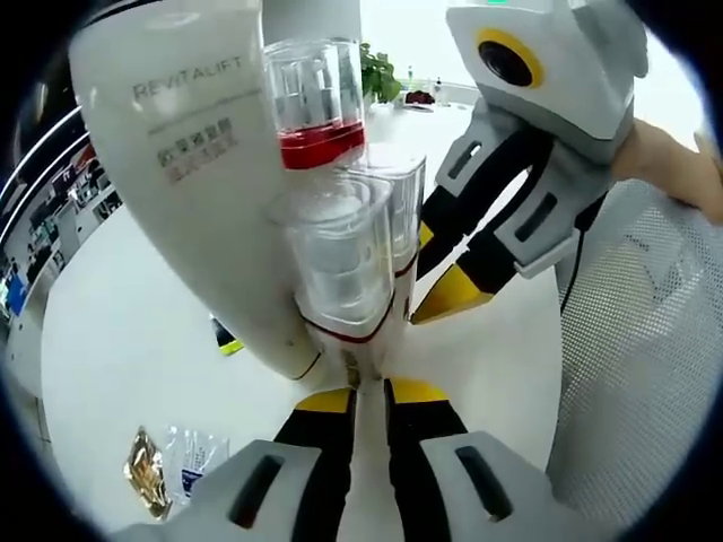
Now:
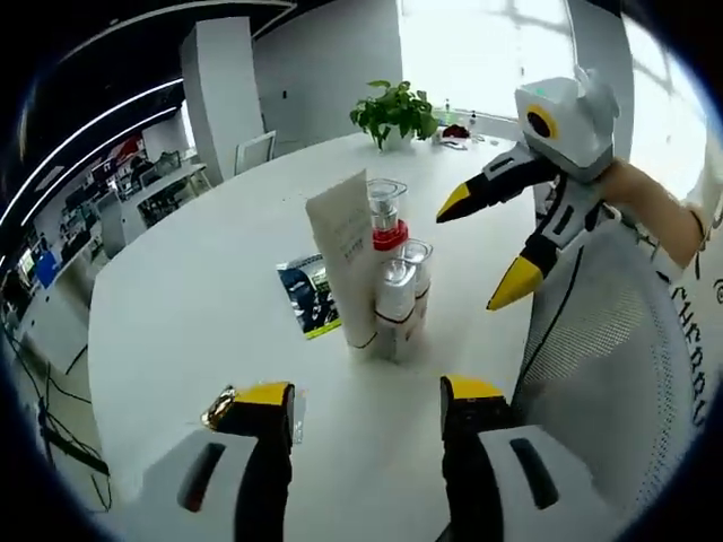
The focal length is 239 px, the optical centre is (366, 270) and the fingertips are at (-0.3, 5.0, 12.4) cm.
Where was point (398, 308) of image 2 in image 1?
[352, 307]
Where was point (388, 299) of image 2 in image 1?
[322, 282]
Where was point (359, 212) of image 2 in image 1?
[224, 65]
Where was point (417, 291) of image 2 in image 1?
[399, 260]
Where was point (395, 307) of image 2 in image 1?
[346, 304]
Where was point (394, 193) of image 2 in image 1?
[324, 46]
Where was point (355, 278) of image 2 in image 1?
[202, 224]
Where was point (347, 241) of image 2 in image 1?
[172, 117]
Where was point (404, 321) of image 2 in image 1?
[372, 336]
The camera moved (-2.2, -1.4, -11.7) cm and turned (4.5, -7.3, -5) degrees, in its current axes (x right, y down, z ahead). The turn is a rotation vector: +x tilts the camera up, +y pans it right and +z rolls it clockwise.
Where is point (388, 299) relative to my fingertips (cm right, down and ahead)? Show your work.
In image 1: (322, 282)
Lens distortion: small
Corrected for the turn = (322, 282) rotated by (-4.5, 7.3, 5) degrees = (351, 298)
Disparity in x = 351 - 388 = -37 px
Pixels from centre = 351 - 366 = -15 px
Depth = (focal length * move right - pixels from centre * move ahead) / disparity = (239 * (-2.2) - (-15) * (-11.7)) / (-37) = (-525.8 - 175.5) / (-37) = -701.3 / (-37) = 19.0 cm
Right of the camera = (x - centre x) * depth / focal length = (388 - 366) * 19.0 / 239 = 1.7 cm
Down from the camera = (y - centre y) * depth / focal length = (299 - 270) * 19.0 / 239 = 2.3 cm
From the fingertips = (right, down, depth) - fingertips = (1.7, 2.3, 19.0) - (-0.3, 5.0, 12.4) = (2.0, -2.7, 6.6) cm
If I closed now, would that point be between the fingertips? no
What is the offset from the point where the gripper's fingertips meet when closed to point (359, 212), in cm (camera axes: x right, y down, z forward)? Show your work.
In image 1: (224, 65)
Lens distortion: too large to triangulate
Depth by eye: about 16.0 cm
Right of the camera = (x - centre x) * depth / focal length = (359 - 366) * 16.0 / 239 = -0.5 cm
Down from the camera = (y - centre y) * depth / focal length = (212 - 270) * 16.0 / 239 = -3.9 cm
From the fingertips = (right, down, depth) - fingertips = (-0.5, -3.9, 16.0) - (-0.3, 5.0, 12.4) = (-0.2, -8.9, 3.6) cm
If I closed now, would that point be between the fingertips? no
